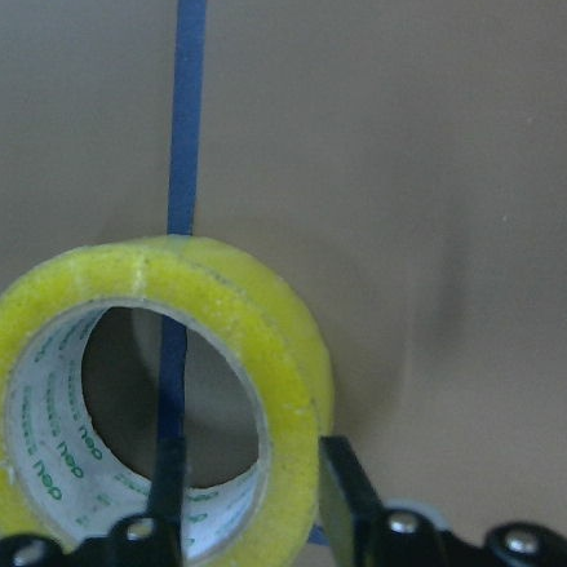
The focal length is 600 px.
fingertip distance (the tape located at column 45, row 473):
7.1 cm
